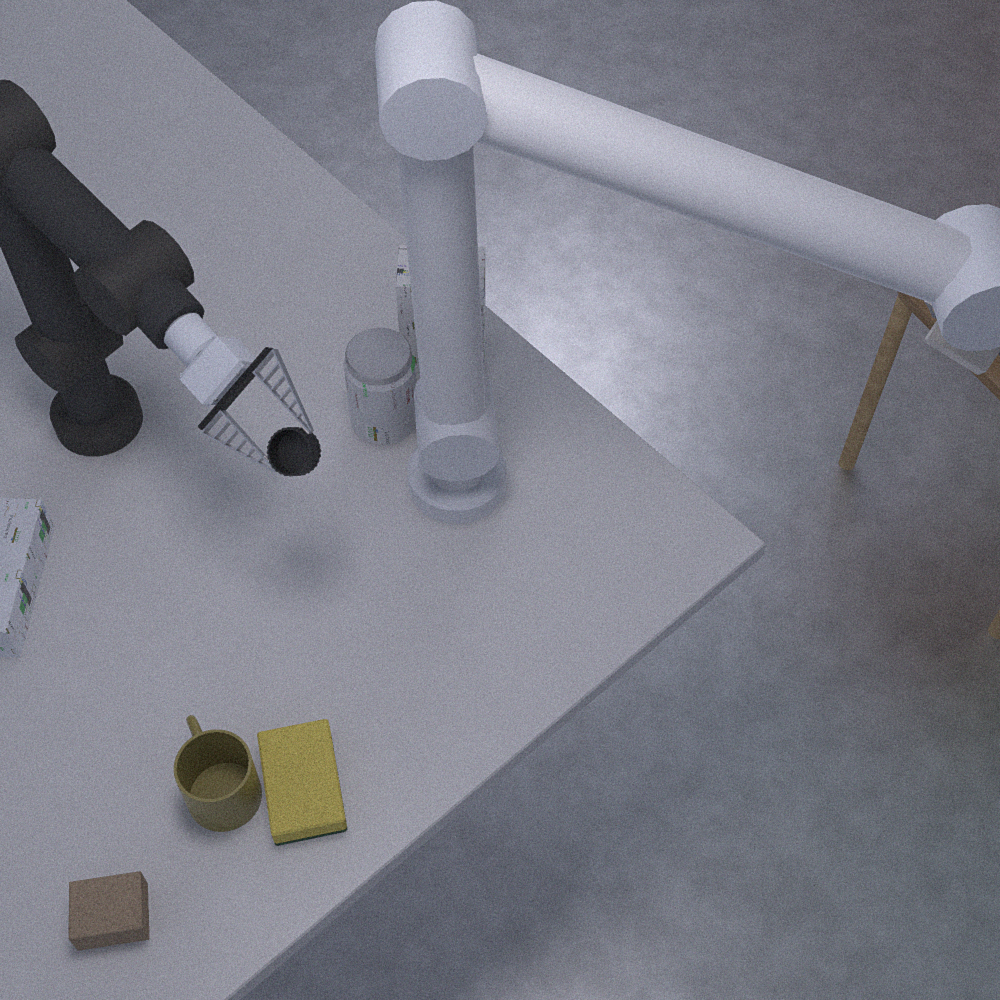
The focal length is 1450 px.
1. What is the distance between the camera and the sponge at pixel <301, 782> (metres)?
Around 1.44 metres
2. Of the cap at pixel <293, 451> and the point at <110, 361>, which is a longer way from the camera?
The point at <110, 361>
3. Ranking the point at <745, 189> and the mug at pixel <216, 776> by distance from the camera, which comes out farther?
The mug at pixel <216, 776>
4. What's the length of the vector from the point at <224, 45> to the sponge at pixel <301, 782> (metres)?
Around 2.09 metres
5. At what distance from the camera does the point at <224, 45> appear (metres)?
Around 3.07 metres
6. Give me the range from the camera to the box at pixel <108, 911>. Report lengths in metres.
Around 1.36 metres
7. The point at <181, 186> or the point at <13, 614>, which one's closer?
The point at <13, 614>
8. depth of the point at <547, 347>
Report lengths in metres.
Around 2.63 metres
